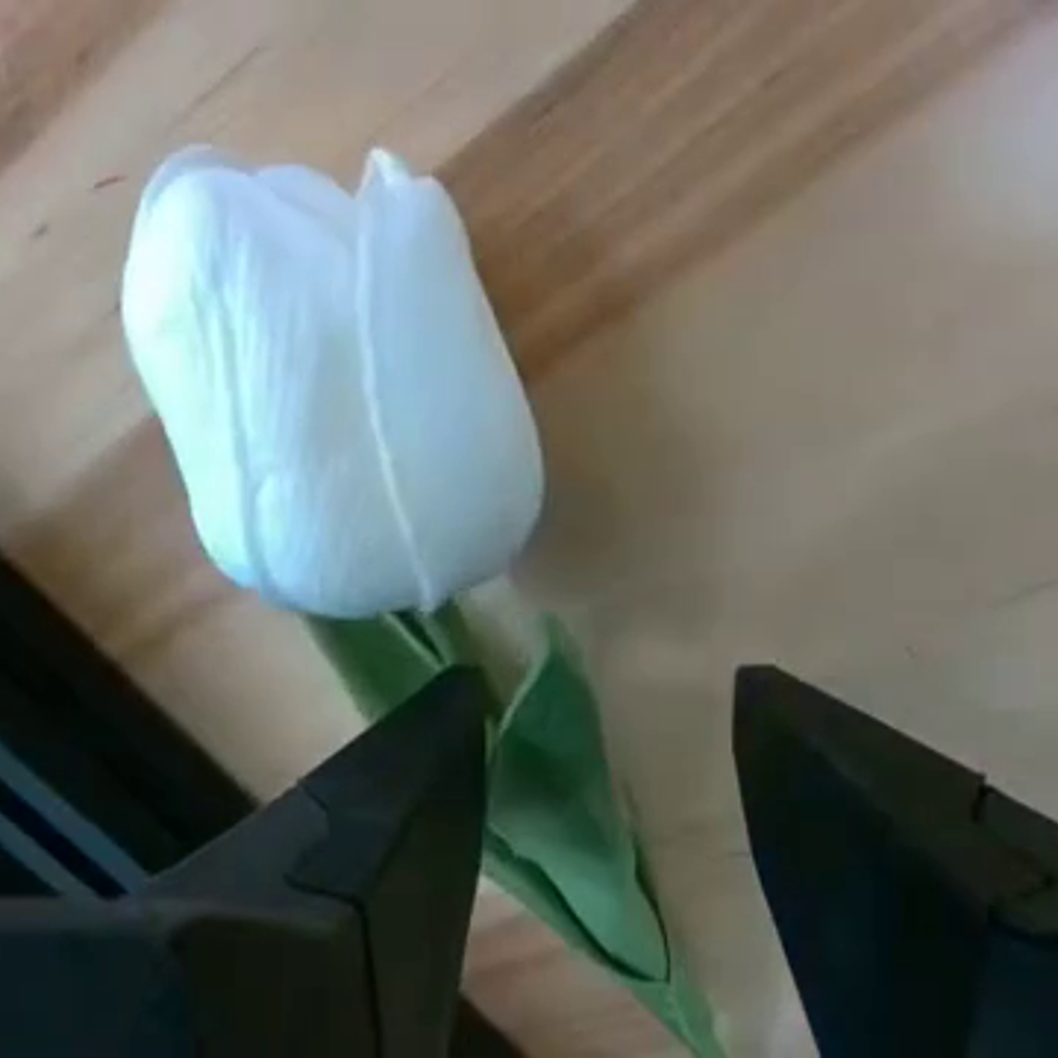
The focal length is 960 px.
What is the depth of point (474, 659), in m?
0.119
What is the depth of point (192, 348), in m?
0.080
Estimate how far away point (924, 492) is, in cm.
9.6
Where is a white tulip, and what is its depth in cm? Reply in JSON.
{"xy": [312, 327], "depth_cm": 7.9}
